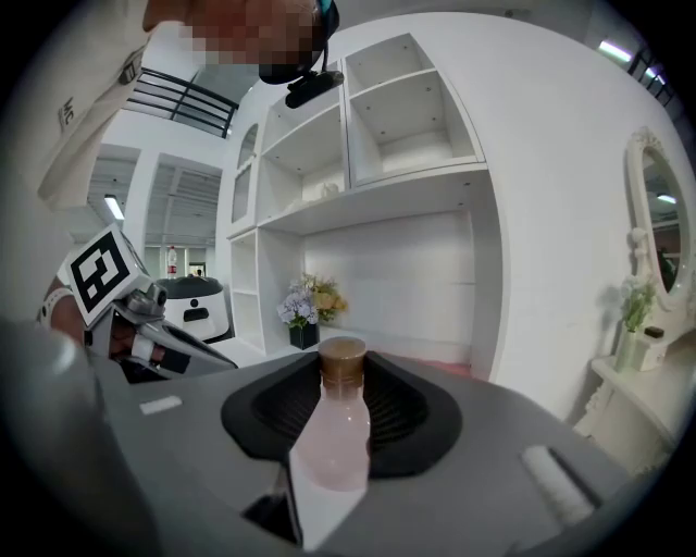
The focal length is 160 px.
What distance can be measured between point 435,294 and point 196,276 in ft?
4.369

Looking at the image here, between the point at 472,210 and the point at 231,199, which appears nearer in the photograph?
the point at 472,210

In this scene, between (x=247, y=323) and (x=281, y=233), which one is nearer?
(x=281, y=233)

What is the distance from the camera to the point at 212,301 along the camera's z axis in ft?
3.034

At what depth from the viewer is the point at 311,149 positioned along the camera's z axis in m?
0.564

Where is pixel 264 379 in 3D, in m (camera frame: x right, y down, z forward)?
(-0.039, 0.049, 0.065)

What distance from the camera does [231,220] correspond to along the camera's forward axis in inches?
26.37

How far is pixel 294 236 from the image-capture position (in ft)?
2.370

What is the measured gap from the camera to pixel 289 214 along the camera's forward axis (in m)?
0.476

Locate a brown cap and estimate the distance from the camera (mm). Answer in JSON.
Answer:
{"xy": [342, 363], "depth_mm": 94}

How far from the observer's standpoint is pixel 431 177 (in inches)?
10.95

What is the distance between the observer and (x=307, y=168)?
27.19 inches

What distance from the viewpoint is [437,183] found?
297mm

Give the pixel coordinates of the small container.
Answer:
(333, 436)

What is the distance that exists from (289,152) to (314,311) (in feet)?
2.120

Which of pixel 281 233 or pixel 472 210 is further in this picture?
pixel 281 233

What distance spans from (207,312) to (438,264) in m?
1.317

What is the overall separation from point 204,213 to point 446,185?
4.146 meters

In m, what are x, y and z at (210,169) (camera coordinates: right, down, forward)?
(-1.593, -1.218, 1.364)
